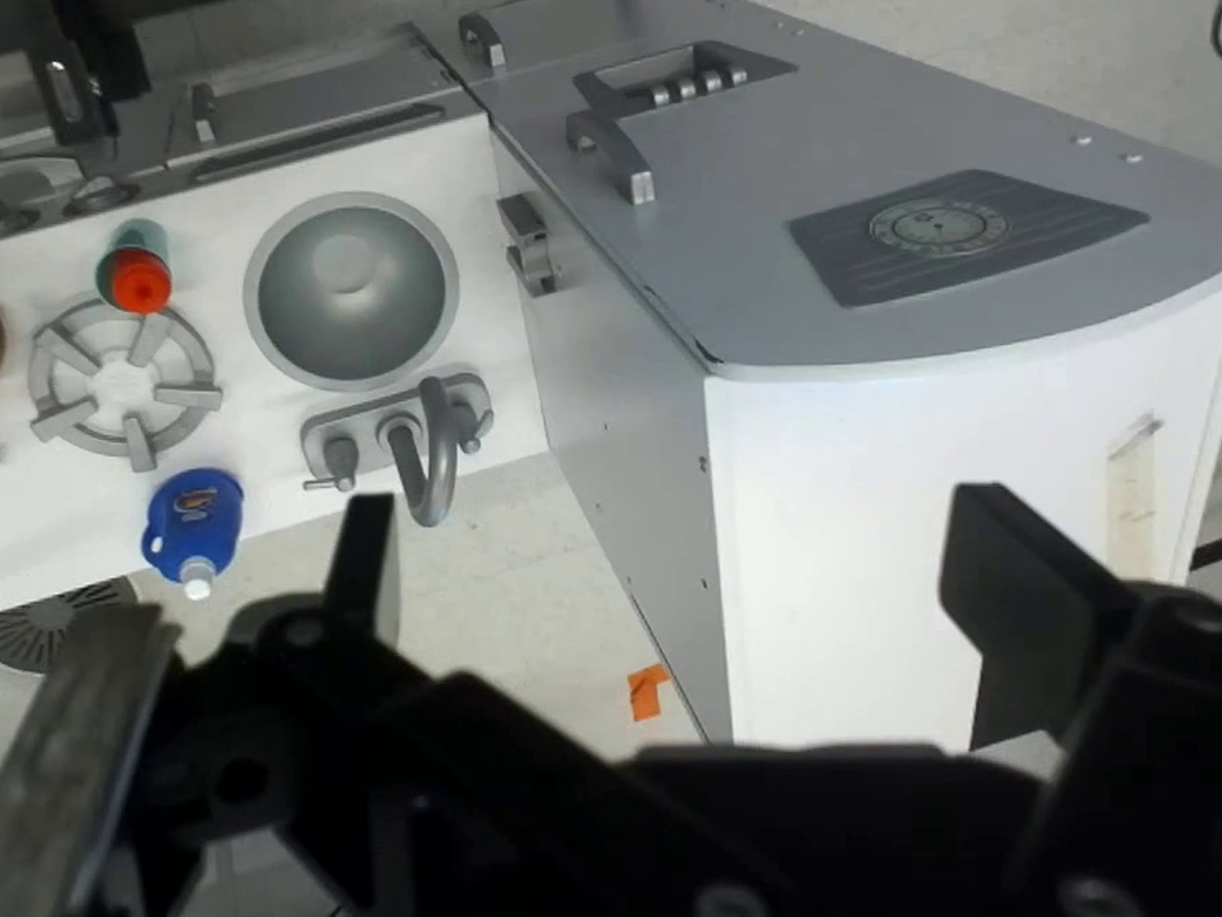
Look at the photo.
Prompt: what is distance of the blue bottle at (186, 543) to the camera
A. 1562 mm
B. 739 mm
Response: B

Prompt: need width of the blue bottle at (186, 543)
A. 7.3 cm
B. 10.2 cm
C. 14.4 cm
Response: A

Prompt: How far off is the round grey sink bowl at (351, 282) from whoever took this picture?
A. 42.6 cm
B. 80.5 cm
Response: B

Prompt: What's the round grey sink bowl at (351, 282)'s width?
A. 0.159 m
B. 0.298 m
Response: A

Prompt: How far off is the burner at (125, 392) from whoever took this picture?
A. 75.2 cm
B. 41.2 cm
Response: A

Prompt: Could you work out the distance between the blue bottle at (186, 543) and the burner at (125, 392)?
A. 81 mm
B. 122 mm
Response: B

